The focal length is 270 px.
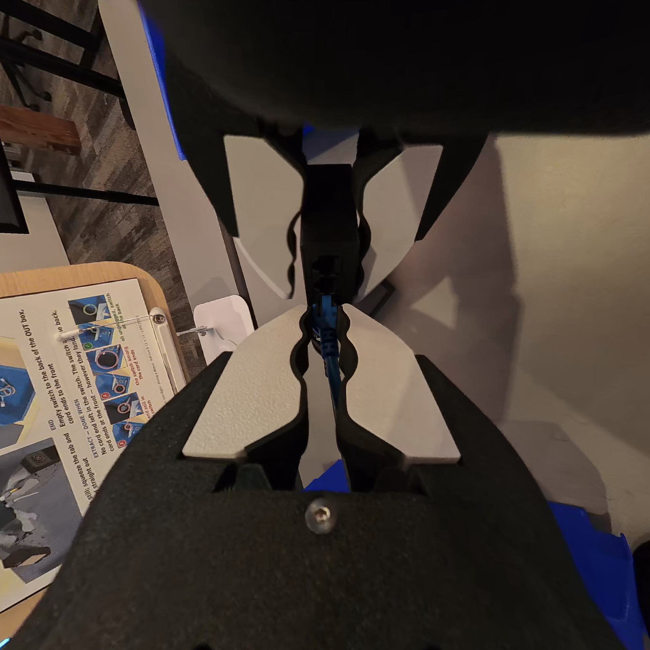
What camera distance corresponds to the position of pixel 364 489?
17.0cm

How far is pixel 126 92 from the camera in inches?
19.28

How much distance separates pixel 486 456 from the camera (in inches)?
2.52

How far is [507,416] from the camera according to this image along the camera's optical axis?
0.259m

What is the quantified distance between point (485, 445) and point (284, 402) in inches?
2.05

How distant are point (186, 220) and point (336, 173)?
44.6 cm

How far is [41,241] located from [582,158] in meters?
4.353

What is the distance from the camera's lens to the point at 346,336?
10.4cm

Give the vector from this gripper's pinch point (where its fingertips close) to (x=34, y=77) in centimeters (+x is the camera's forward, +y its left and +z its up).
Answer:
(225.8, 255.7, 217.4)

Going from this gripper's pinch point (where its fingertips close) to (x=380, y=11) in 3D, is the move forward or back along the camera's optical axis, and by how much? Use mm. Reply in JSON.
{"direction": "back", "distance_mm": 115}

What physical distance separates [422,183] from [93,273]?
13.87 inches

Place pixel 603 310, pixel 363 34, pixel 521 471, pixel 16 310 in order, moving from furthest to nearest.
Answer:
pixel 16 310, pixel 603 310, pixel 521 471, pixel 363 34

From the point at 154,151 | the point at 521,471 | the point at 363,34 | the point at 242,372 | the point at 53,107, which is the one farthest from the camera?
the point at 53,107

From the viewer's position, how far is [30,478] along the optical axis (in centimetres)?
26.7

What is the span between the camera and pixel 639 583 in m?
0.221

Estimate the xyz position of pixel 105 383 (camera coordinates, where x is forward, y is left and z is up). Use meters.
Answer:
(0.300, 0.242, -0.064)

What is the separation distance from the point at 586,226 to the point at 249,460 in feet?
0.887

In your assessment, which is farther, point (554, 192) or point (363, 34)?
point (554, 192)

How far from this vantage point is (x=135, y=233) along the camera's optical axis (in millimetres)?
2066

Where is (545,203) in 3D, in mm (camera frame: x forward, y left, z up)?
(209, -169, 93)

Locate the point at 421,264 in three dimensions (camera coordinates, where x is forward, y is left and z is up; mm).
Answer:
(271, -96, 60)

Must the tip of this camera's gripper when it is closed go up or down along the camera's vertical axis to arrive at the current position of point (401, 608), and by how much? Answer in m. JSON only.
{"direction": "down", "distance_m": 0.049}

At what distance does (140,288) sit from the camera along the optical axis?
31.7cm

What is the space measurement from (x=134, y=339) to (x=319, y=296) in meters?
0.281

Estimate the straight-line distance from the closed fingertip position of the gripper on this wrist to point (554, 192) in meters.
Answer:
0.205

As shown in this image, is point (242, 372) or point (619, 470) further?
point (619, 470)

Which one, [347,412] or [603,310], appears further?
[603,310]
